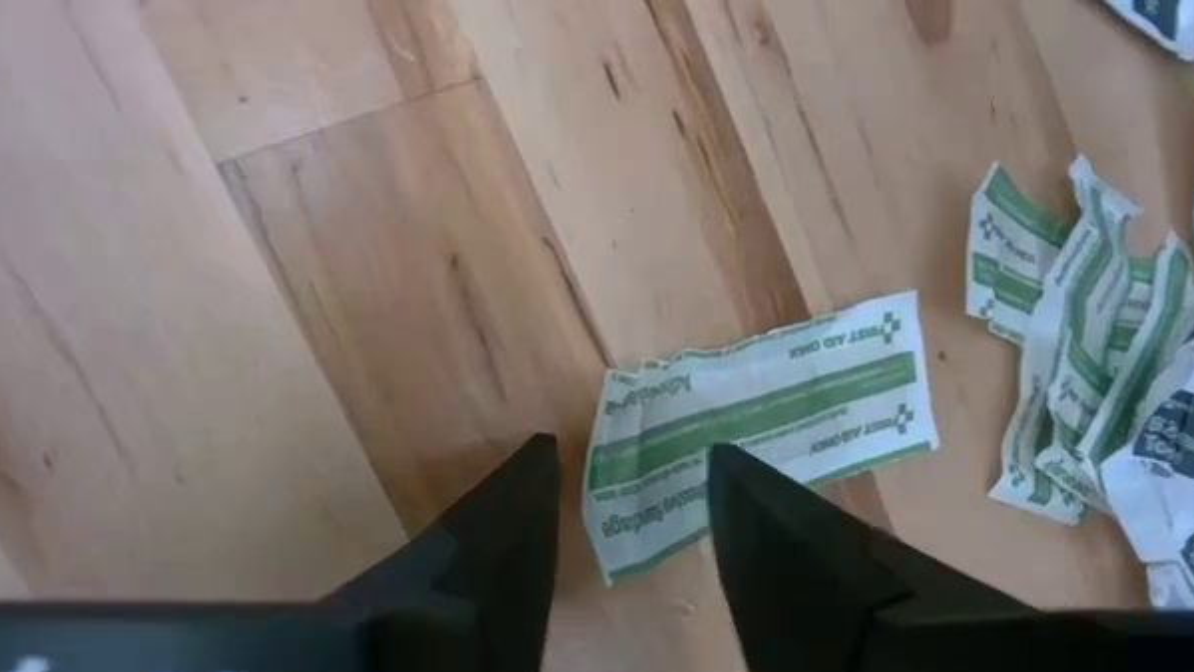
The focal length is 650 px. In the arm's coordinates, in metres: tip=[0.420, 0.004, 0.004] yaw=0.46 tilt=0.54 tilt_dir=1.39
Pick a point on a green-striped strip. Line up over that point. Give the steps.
Green-striped strip: at (632, 457)
Going straight down, the gripper lands at: (650, 477)
Offset right in the picture ≈ -0.004 m
Offset up in the picture ≈ 0.003 m
Picture right, in the arm's axes = (cos(yaw), sin(yaw)) = (cos(0.46), sin(0.46)) = (0.896, 0.444)
Picture up, in the arm's axes = (-sin(yaw), cos(yaw)) = (-0.444, 0.896)
Move = offset right × picture right + offset up × picture up = -0.004 × (0.896, 0.444) + 0.003 × (-0.444, 0.896) = (-0.005, 0.001) m
Goal = tip + move = (0.420, 0.004) + (-0.005, 0.001) = (0.415, 0.005) m
Distance to move = √((-0.005)² + 0.001²) = 0.005 m
Lined up already (within 0.02 m)? 0.005 < 0.02, so yes
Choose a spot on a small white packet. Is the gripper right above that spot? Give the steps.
Small white packet: at (1173, 30)
Going straight down, the gripper lands at: (650, 477)
Offset right in the picture ≈ 0.150 m
Offset up in the picture ≈ 0.110 m
Picture right, in the arm's axes = (cos(yaw), sin(yaw)) = (cos(0.46), sin(0.46)) = (0.896, 0.444)
Picture up, in the arm's axes = (-sin(yaw), cos(yaw)) = (-0.444, 0.896)
Move = offset right × picture right + offset up × picture up = 0.150 × (0.896, 0.444) + 0.110 × (-0.444, 0.896) = (0.086, 0.165) m
Goal = tip + move = (0.420, 0.004) + (0.086, 0.165) = (0.506, 0.169) m
Distance to move = √(0.086² + 0.165²) = 0.186 m
Lined up (within 0.02 m)? 0.186 ≥ 0.02, so no
